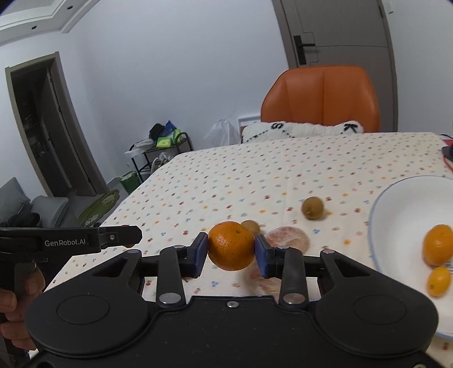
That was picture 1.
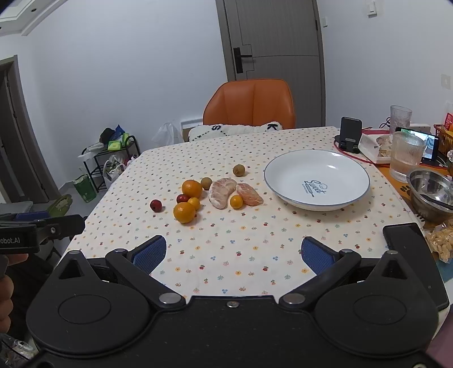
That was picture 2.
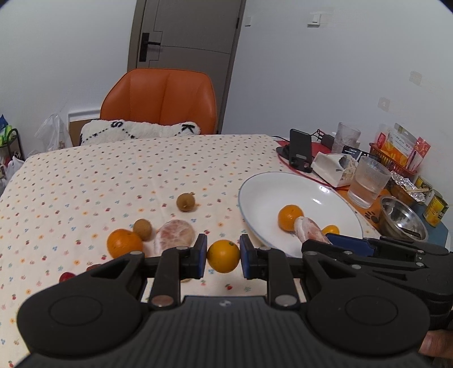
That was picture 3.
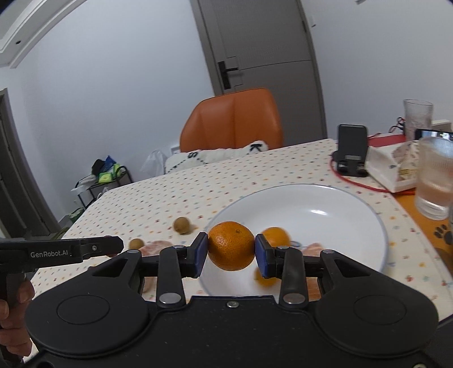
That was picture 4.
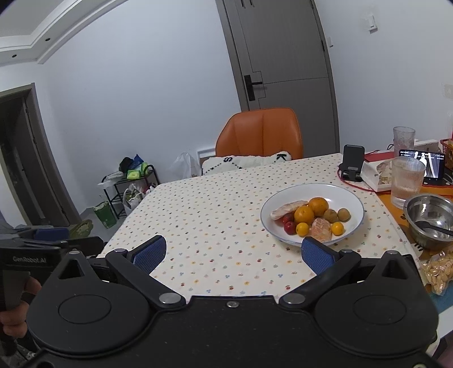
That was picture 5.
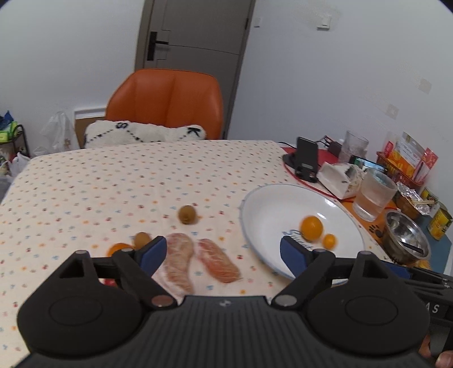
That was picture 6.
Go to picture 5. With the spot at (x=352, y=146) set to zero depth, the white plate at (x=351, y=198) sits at -150 millimetres.
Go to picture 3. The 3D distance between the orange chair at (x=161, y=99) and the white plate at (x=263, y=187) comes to 646 millimetres.
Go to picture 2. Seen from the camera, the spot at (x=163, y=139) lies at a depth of 1736 millimetres.
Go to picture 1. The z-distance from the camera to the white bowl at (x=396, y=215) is 176 millimetres.
